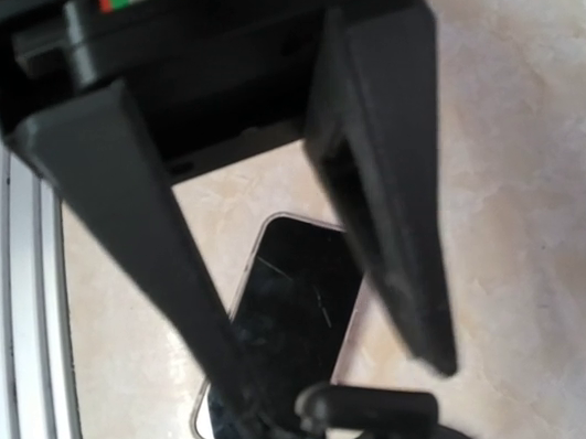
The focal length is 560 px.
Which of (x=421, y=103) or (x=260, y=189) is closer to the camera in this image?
(x=421, y=103)

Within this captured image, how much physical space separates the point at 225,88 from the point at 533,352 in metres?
0.265

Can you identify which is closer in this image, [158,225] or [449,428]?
[158,225]

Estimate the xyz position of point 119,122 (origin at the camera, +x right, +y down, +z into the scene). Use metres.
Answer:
(-0.029, -0.016, 0.092)

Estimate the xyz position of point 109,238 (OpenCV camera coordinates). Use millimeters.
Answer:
(-32, 3, 95)

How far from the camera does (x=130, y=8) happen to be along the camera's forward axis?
3.80 inches

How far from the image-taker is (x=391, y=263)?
4.48 inches

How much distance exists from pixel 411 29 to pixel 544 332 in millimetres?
263

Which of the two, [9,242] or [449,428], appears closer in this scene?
[449,428]

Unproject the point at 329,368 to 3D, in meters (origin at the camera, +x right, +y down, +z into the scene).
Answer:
(0.021, 0.086, 0.317)

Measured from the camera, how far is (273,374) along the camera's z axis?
0.323 metres

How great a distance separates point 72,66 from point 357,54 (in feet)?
0.169

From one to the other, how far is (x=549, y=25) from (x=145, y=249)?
381 millimetres

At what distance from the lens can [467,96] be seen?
1.212 ft

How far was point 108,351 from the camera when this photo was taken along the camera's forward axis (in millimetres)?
356

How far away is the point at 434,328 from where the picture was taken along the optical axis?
4.25 inches

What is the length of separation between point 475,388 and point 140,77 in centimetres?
27.4

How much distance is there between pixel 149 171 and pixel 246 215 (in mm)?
277

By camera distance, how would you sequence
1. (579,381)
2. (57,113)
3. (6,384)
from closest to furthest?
(57,113)
(579,381)
(6,384)

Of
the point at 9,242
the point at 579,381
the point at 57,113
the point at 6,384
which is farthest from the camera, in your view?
the point at 9,242

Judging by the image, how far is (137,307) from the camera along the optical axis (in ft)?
1.191

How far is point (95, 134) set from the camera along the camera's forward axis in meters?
0.091

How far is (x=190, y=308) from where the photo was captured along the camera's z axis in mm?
100
